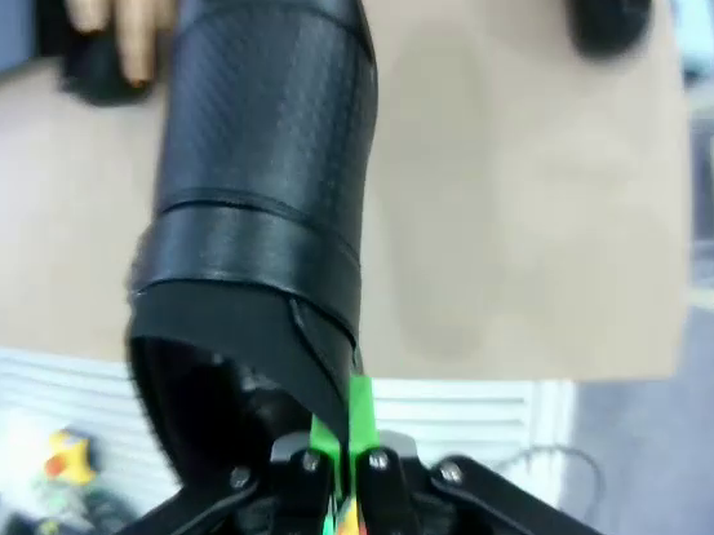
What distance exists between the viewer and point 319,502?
92mm

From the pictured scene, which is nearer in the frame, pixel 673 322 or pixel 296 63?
pixel 296 63

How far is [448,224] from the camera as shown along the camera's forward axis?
0.399 metres

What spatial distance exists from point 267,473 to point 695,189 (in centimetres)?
145.2

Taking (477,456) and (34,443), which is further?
(34,443)

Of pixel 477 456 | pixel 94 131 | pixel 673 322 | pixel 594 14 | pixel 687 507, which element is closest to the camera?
pixel 594 14

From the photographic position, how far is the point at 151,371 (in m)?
0.139

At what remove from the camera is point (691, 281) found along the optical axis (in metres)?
1.139

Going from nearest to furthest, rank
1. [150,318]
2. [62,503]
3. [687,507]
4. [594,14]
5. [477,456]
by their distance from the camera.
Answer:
[150,318] → [594,14] → [477,456] → [62,503] → [687,507]

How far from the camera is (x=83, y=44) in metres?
0.359

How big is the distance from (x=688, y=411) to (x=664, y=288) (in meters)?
1.197

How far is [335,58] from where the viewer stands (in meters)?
0.138

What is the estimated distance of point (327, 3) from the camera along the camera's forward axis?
0.454 ft

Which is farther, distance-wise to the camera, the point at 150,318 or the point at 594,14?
the point at 594,14

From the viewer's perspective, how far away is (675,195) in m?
0.352

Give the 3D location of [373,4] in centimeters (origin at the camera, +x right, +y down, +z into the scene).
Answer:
(1.7, -24.0, 38.4)

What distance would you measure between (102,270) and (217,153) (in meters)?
0.434

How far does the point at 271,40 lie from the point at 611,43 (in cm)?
29.9

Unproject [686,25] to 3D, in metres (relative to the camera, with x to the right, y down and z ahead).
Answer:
(0.645, -0.472, 0.664)

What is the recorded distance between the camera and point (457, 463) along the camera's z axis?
0.104m

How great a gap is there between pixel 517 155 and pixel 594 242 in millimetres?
101

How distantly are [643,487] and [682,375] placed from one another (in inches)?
15.89

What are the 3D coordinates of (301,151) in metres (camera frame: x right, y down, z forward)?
(-0.015, -0.032, 0.129)
